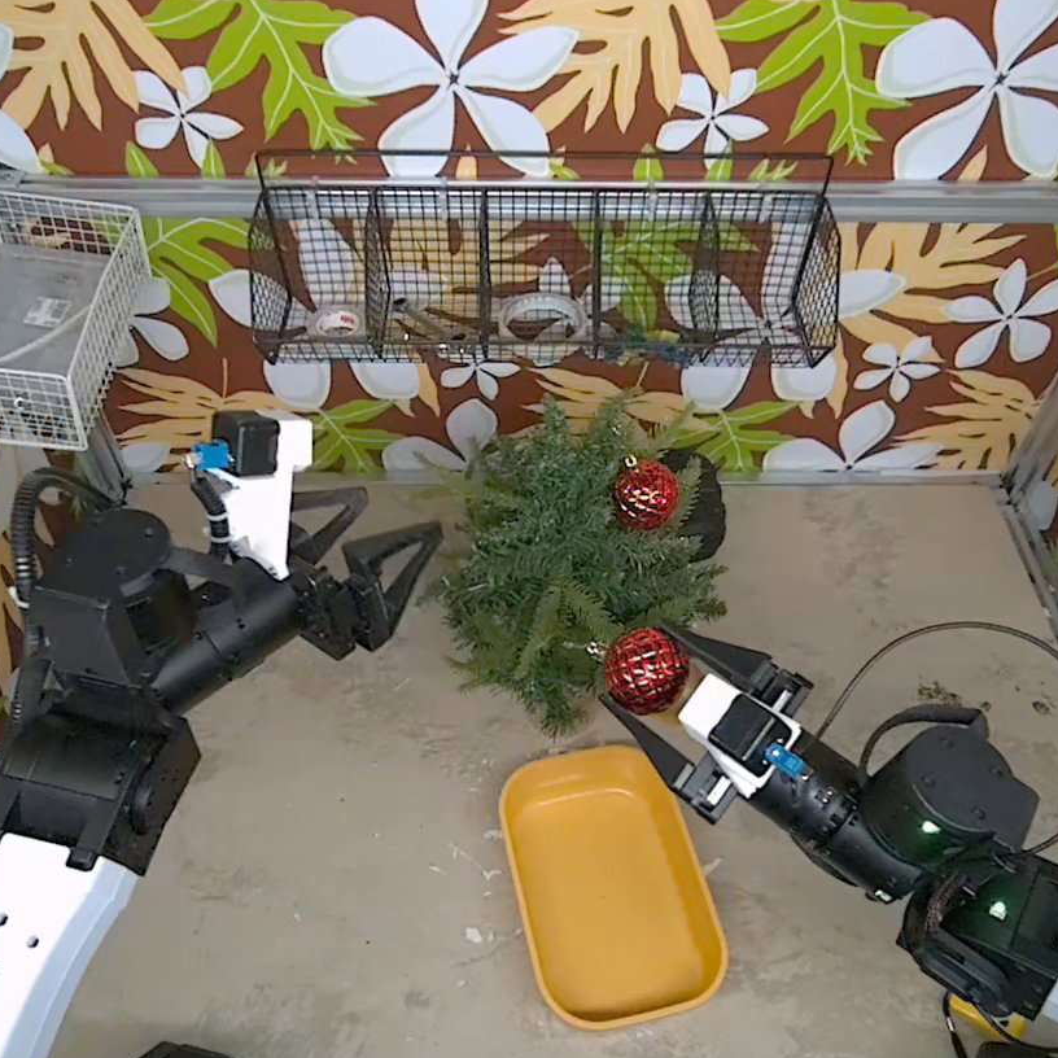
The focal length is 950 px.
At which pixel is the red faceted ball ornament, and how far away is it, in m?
(646, 495), 0.725 m
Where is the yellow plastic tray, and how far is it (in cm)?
(584, 833), 91.6 cm
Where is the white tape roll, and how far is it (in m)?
(534, 311), 1.005 m
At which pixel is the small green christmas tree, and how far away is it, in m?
(578, 510), 0.752 m
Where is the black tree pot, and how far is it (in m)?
(708, 503), 1.136 m
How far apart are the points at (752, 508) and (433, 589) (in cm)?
54.9
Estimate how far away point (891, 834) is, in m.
0.499
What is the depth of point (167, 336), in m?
1.100
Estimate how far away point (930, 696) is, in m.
1.025
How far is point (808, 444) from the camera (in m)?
1.236
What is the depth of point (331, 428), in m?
1.214
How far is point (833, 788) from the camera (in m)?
0.544
